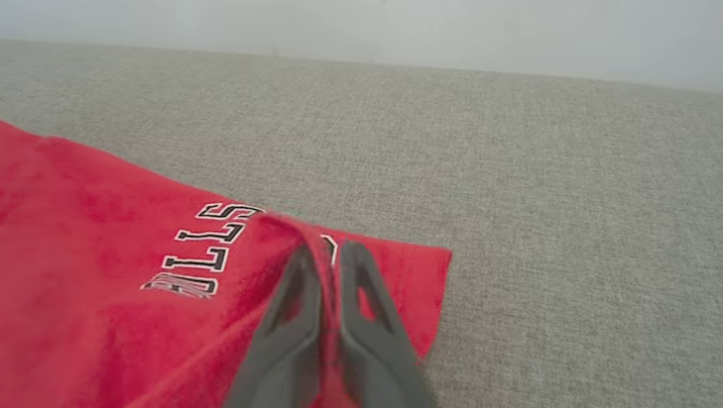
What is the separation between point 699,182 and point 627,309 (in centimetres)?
9.2

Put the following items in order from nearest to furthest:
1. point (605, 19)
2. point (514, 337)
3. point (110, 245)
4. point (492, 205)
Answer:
1. point (514, 337)
2. point (110, 245)
3. point (492, 205)
4. point (605, 19)

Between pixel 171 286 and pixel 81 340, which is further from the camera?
pixel 171 286

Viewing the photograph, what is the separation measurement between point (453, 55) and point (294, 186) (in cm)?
30.6

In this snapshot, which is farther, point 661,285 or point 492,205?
point 492,205

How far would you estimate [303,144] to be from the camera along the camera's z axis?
24.7cm

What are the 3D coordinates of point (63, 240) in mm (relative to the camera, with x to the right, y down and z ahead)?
(-108, 13, 176)

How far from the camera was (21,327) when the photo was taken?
0.432 feet

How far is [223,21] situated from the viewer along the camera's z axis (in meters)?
0.509

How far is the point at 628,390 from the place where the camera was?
14.4 cm

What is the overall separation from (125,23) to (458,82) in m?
0.401

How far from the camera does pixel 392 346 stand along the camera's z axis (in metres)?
0.076

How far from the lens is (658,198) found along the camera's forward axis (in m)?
0.209

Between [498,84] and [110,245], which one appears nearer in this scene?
[110,245]

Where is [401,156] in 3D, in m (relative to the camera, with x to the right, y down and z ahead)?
(0.020, -0.023, 0.238)

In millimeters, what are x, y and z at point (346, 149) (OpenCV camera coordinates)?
(-7, -26, 243)

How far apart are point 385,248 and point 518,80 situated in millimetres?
193

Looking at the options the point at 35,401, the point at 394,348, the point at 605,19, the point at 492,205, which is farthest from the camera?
the point at 605,19

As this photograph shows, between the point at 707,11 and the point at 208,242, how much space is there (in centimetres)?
43.1

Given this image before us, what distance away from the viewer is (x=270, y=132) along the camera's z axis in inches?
10.14

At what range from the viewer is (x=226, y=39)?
0.521m

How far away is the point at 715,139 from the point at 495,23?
9.49 inches

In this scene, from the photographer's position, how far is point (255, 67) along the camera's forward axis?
34.0 cm
